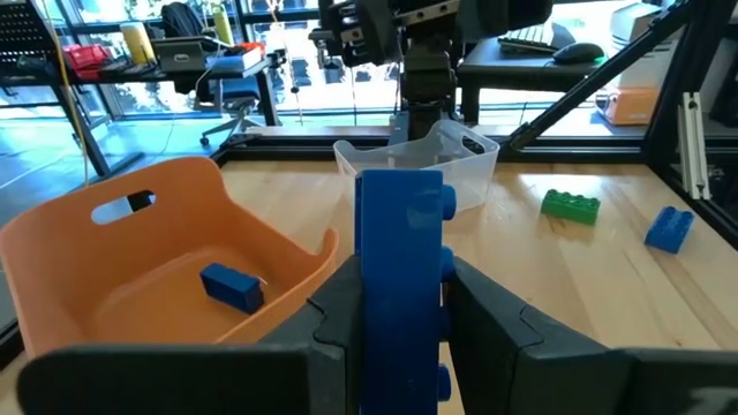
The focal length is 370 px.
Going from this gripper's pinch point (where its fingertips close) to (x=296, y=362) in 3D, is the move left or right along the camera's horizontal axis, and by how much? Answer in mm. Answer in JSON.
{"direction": "left", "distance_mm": 18}

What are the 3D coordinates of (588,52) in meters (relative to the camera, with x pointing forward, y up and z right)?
(0.894, 0.383, 0.524)

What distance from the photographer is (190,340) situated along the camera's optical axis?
349 millimetres

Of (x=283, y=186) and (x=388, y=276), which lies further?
(x=283, y=186)

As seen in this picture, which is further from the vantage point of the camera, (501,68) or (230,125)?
(230,125)

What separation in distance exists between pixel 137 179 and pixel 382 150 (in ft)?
1.048

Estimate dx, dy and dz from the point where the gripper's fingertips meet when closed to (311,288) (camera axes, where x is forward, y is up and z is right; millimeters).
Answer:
(132, -31, -49)

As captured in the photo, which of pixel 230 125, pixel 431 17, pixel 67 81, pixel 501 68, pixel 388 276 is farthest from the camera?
pixel 230 125

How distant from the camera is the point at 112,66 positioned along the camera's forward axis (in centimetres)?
196.9

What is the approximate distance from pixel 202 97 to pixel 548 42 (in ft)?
7.753

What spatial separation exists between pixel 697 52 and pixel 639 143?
151 mm

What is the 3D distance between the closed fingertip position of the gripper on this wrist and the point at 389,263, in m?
0.023

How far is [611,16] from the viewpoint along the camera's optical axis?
2.889m

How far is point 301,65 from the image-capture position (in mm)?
3079

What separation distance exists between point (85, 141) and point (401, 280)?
10.202 ft

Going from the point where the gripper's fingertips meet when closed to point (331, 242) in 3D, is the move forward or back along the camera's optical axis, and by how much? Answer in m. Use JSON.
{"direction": "forward", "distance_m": 0.168}

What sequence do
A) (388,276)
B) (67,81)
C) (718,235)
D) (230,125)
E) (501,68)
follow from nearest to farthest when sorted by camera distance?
(388,276) → (718,235) → (501,68) → (67,81) → (230,125)

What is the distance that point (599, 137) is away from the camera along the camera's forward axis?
2.102ft

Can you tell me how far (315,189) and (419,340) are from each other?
0.514 metres

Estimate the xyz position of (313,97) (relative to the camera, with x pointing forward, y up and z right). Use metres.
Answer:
(3.170, 0.965, -0.505)

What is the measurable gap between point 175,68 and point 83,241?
71.10 inches

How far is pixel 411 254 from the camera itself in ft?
0.290

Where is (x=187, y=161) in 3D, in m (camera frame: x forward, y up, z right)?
(0.411, 0.054, -0.205)

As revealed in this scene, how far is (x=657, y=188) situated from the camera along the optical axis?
0.535 m

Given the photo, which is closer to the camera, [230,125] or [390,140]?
[390,140]

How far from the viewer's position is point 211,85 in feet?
8.537

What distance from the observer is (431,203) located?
0.289ft
